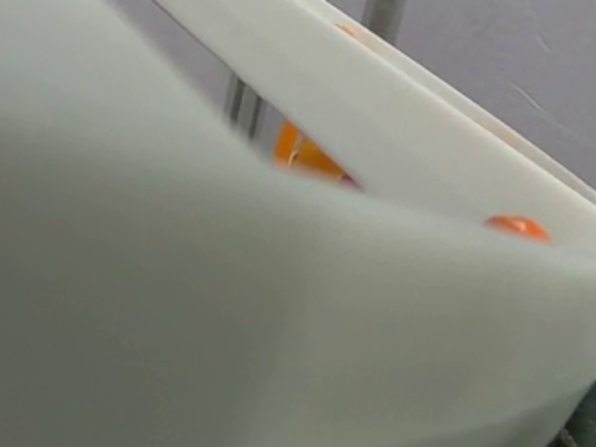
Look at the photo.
I want to know how far the point at x=563, y=118 is from the camera. [mm] -> 592 mm
What's the distance from my viewpoint to the point at x=406, y=174 in mm? -> 121 mm
Camera-to-point at x=362, y=52 range in mm? -> 133 mm
nearer the camera? the point at x=573, y=6 or the point at x=521, y=200 -> the point at x=521, y=200
Which has the larger depth value, the point at x=527, y=195 or the point at x=288, y=35? -> the point at x=288, y=35
